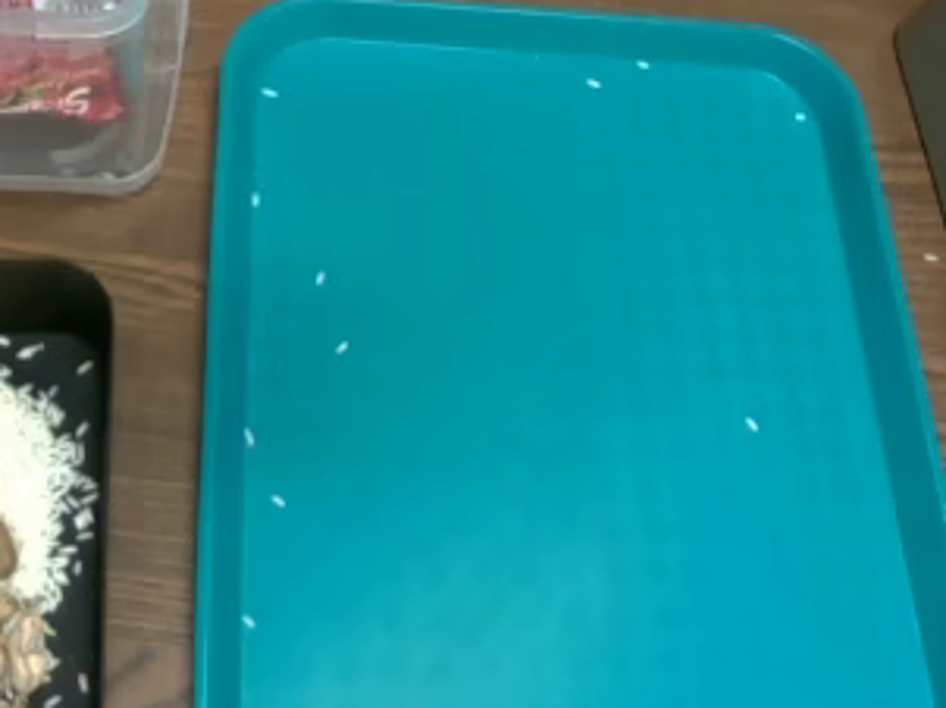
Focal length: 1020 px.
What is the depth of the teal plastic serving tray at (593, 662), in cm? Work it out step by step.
Real size ~ 30.2 cm
Opposite edges: (202, 493), (944, 493)
Apparent size = 944 - 202 = 742 px
Depth = focal length * real size / apparent size = 1020 * 30.2 / 742 = 41.5 cm
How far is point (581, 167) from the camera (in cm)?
46.5
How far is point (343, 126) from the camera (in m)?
0.46
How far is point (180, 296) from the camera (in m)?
0.42
